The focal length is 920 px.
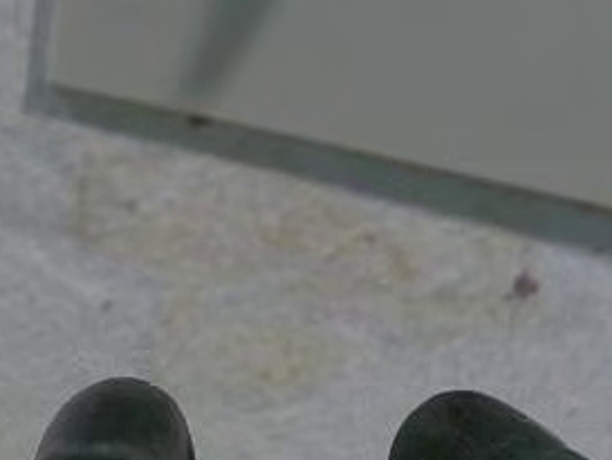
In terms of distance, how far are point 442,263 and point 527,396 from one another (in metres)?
0.036

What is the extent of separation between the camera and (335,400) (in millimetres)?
174

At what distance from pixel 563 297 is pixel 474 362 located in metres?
0.020

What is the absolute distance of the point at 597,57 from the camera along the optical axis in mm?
147

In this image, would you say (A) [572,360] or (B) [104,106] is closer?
(B) [104,106]

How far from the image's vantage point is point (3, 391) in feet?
0.541

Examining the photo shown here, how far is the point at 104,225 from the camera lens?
0.506 feet

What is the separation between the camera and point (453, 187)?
156mm

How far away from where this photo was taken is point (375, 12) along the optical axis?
0.142 metres

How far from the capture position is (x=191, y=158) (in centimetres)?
15.0

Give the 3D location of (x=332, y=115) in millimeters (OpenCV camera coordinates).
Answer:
(4, -18, 149)

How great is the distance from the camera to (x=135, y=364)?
16.6 cm

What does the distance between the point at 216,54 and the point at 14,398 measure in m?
0.075

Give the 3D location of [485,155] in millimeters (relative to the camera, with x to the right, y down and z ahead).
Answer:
(29, -12, 154)

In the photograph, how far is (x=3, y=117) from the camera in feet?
0.474

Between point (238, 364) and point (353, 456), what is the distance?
3.2 centimetres

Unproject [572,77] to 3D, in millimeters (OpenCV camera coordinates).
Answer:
(41, -23, 148)

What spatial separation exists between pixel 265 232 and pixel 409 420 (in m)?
0.063
